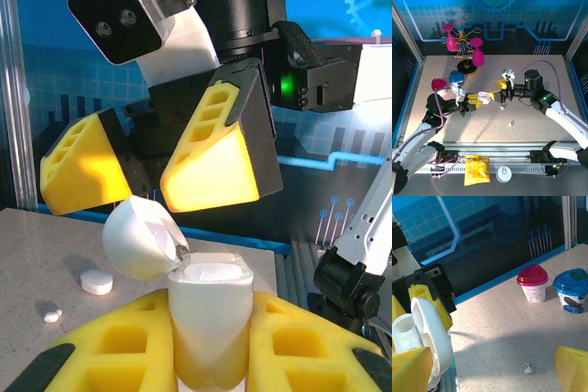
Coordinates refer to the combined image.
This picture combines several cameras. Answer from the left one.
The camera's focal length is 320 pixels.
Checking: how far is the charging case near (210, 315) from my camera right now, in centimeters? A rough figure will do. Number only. 7
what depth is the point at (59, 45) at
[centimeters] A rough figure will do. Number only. 74
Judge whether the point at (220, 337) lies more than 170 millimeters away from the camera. No.
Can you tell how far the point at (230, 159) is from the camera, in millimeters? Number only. 120
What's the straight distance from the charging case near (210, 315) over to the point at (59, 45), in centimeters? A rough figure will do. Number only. 84
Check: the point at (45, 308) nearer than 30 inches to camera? Yes.
